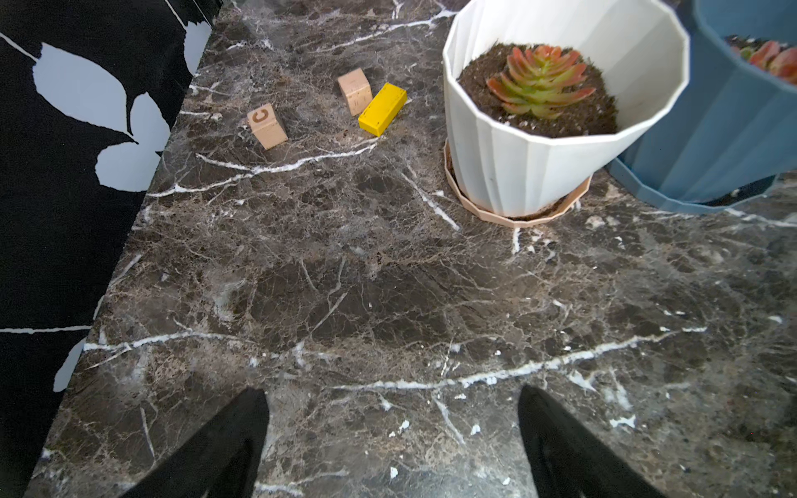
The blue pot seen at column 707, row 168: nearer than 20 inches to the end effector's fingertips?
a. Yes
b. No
a
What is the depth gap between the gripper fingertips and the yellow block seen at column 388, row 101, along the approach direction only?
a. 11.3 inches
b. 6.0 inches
a
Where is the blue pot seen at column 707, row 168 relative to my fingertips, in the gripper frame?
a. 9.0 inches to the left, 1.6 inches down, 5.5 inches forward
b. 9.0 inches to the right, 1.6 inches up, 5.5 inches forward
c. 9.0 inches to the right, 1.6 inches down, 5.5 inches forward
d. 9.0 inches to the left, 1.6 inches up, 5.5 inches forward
b
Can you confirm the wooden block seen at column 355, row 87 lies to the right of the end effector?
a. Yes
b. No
b
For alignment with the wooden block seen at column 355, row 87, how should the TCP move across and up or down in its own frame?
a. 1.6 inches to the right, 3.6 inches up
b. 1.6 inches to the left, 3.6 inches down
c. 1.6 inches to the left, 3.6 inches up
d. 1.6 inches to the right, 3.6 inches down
c
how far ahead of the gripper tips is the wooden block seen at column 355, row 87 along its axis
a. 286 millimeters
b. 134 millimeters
a
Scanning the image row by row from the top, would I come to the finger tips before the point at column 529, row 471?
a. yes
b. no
a
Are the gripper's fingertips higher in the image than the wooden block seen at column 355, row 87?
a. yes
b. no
b
